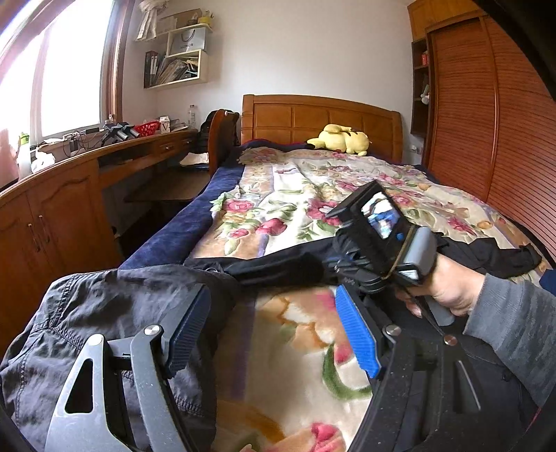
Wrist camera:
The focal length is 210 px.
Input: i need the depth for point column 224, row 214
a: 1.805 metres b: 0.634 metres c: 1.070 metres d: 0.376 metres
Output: b
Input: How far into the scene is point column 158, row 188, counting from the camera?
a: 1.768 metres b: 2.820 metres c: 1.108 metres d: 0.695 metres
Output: c
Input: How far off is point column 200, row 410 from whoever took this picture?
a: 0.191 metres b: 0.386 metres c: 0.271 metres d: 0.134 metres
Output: d
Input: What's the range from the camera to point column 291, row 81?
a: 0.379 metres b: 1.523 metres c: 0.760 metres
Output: b
